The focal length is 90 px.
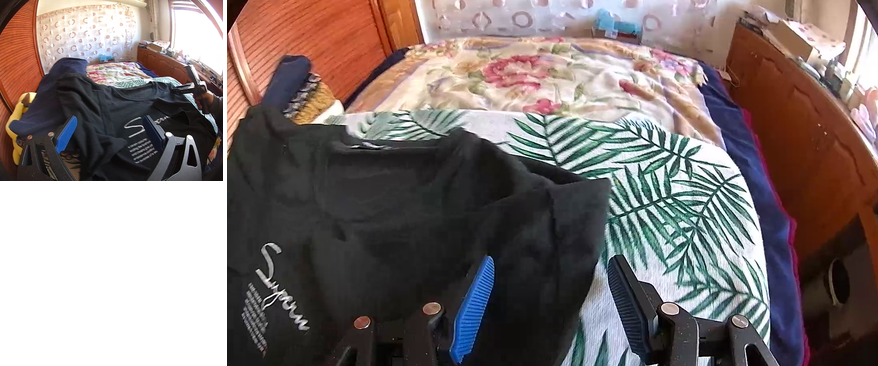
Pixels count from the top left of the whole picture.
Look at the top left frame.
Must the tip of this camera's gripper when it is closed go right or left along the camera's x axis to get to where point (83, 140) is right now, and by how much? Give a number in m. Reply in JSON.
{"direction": "left", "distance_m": 0.040}

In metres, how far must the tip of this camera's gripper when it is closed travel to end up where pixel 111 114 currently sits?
0.094

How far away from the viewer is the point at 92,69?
3.808ft

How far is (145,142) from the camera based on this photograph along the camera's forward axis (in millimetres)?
165

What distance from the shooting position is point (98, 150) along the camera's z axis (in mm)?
118

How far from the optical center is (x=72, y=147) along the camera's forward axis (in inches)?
4.27

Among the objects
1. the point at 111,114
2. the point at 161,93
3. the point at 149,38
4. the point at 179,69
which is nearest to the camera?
the point at 111,114

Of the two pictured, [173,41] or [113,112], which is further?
[173,41]

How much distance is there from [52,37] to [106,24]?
1190 mm

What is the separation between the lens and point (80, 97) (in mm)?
171

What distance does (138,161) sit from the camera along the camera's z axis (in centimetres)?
13.2

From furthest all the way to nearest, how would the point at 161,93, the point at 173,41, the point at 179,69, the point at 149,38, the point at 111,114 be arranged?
the point at 149,38
the point at 173,41
the point at 179,69
the point at 161,93
the point at 111,114

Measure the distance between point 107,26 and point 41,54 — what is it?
1.590m

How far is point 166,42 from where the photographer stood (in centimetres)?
136.2

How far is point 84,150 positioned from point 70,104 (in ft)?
0.271

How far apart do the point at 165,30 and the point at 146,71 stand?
52.91 inches

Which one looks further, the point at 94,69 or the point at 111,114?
the point at 94,69

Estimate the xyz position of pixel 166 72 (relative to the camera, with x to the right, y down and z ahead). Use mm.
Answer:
(1064, -396, 1347)

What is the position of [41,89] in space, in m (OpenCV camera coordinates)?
(-0.210, -0.013, 0.204)

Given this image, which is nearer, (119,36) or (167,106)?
(167,106)

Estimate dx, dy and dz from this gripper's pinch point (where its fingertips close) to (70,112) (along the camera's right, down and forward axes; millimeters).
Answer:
(-67, -2, 5)

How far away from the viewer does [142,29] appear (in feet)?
5.365

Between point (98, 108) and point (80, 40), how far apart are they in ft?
6.023

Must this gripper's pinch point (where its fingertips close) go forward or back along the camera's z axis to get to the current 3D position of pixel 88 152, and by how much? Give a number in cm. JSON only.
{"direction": "back", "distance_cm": 2.1}

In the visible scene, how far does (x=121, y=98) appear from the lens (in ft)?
0.922

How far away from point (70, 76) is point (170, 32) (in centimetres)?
216.8

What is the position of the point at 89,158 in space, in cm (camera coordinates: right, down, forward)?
(-3.1, 10.0, 10.3)
